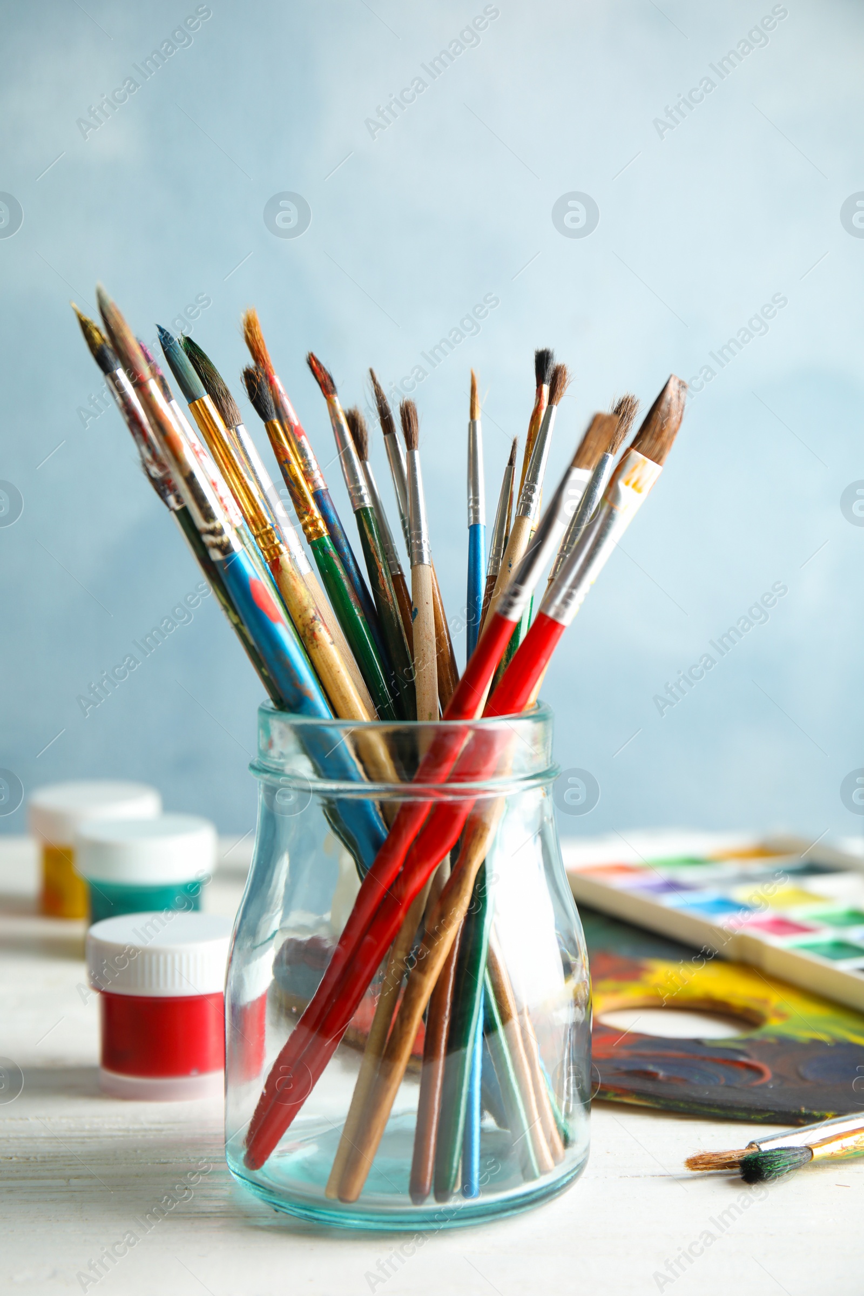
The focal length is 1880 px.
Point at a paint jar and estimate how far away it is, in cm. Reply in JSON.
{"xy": [416, 993], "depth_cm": 38.3}
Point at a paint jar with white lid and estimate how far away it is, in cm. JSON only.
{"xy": [161, 1003], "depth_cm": 46.4}
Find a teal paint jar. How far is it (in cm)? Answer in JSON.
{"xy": [145, 863], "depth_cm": 57.5}
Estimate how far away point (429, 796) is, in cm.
38.4
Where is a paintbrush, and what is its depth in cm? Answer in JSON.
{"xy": [397, 856], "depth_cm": 38.5}
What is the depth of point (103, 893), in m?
0.584
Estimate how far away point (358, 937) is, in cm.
38.7
